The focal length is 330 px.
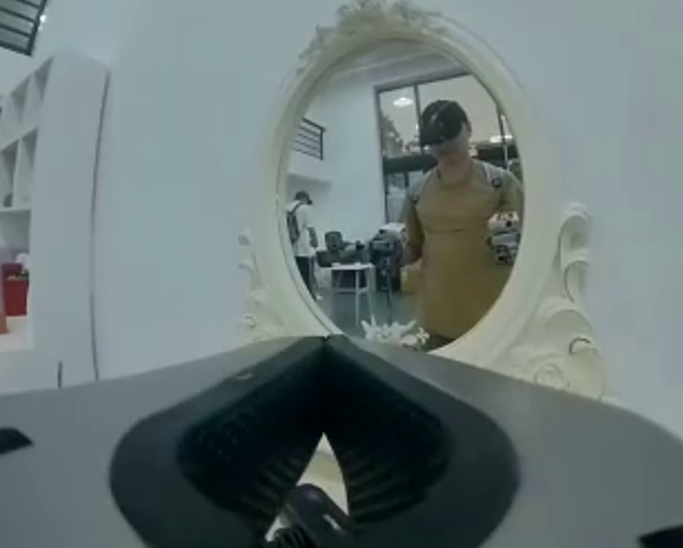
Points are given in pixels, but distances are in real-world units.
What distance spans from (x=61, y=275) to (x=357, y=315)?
116.7 centimetres

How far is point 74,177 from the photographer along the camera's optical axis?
3.531 ft

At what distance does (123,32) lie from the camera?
3.478 ft

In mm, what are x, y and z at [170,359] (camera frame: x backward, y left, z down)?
(-969, 500, 275)

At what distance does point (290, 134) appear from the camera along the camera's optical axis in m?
0.657

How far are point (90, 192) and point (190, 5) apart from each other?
84.3 centimetres

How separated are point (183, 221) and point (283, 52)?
534mm

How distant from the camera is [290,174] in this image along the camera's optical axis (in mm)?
698

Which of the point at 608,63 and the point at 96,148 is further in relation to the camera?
the point at 96,148

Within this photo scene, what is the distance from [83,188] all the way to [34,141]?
0.314 m

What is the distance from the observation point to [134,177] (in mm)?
1002

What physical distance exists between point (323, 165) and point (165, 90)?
0.688m

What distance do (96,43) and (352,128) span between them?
5.392 ft

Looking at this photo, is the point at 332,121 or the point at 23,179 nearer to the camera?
the point at 332,121

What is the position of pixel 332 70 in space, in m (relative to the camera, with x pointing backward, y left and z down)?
(-0.588, 0.017, -0.405)

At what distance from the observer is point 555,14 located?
1.277ft

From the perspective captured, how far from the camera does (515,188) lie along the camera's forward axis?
1.580ft

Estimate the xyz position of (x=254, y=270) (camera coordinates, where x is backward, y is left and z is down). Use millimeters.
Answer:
(-697, 179, -3)

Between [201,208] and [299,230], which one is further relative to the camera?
[201,208]

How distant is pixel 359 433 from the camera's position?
4.01 inches

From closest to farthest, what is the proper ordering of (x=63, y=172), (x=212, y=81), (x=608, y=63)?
1. (x=608, y=63)
2. (x=212, y=81)
3. (x=63, y=172)

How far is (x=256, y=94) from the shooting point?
0.714 meters

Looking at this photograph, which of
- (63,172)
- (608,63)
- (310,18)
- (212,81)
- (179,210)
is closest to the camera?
(608,63)
